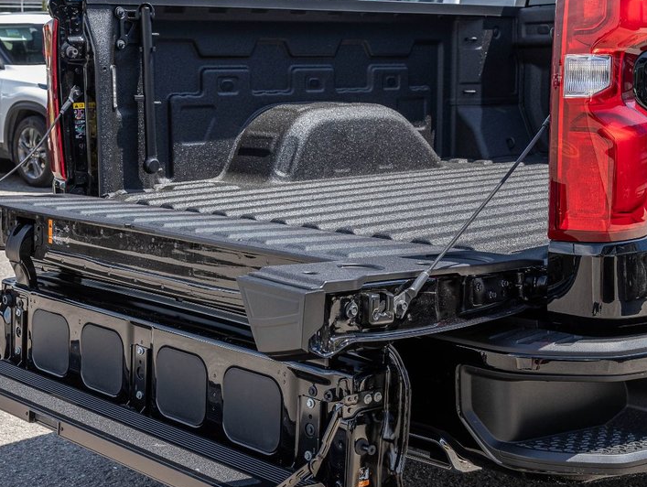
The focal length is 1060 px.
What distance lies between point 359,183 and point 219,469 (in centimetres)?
168

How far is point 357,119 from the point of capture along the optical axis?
4.17 m

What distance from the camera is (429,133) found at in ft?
15.0

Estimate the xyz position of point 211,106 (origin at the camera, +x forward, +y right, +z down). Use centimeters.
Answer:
(395, -42, -51)

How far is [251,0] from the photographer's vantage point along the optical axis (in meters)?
3.74

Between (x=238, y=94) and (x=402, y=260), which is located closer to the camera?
(x=402, y=260)

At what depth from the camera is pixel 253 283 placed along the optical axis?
2.26 metres

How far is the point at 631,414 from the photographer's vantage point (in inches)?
101

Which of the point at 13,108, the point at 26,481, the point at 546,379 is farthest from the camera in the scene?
the point at 13,108

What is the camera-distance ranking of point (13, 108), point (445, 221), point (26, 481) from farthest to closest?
point (13, 108) → point (26, 481) → point (445, 221)

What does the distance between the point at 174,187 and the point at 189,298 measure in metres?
0.89

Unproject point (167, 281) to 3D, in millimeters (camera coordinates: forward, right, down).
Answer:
(3083, -456, 111)

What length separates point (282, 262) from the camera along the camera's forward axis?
2.68 metres

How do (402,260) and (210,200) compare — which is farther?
(210,200)

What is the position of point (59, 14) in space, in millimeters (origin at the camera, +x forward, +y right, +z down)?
(3482, -871, -758)

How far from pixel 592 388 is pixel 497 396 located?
237 mm

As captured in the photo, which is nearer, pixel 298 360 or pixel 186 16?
pixel 298 360

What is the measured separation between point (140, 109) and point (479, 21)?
62.2 inches

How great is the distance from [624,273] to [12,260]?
2.13m

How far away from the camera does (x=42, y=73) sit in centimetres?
1161

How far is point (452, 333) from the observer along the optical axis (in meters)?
2.56

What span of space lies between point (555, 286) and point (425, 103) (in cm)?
211

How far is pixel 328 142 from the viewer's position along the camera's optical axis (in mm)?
4097
